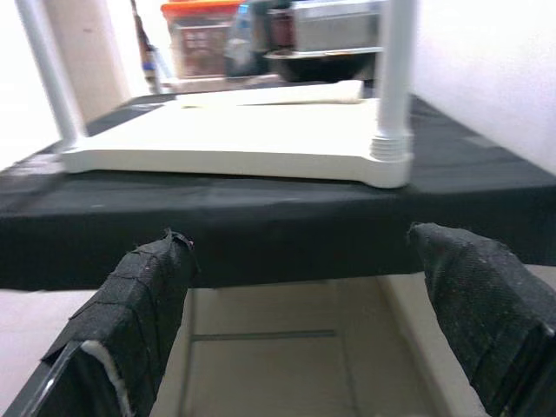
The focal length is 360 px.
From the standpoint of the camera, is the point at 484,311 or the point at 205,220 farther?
the point at 205,220

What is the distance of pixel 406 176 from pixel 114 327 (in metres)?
0.404

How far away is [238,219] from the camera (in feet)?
1.355

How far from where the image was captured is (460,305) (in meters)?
0.081

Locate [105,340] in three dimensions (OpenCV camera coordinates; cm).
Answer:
(-3.1, 2.3, 6.1)

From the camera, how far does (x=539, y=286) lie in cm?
6.8

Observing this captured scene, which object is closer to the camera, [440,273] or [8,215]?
[440,273]

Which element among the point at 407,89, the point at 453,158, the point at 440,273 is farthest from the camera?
the point at 453,158

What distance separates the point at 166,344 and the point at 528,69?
0.625m

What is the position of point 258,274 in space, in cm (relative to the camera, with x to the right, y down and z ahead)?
(-2.9, 7.8, 43.0)

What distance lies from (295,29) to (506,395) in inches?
44.80

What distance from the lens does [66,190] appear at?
0.483 m

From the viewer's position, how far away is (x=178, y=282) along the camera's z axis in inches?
3.64

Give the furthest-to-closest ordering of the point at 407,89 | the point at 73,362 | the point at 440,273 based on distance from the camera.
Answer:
1. the point at 407,89
2. the point at 440,273
3. the point at 73,362

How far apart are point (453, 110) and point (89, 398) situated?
31.29 inches

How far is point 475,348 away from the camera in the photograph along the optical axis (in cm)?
7.5

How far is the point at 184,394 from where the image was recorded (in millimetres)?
937

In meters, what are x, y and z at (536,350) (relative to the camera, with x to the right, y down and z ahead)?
(0.044, 0.024, 0.062)

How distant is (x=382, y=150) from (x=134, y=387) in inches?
15.20

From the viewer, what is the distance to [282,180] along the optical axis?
46.5cm

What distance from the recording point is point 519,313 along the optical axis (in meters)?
0.065

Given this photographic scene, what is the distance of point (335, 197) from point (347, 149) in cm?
7.3

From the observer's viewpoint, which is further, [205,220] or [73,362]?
[205,220]
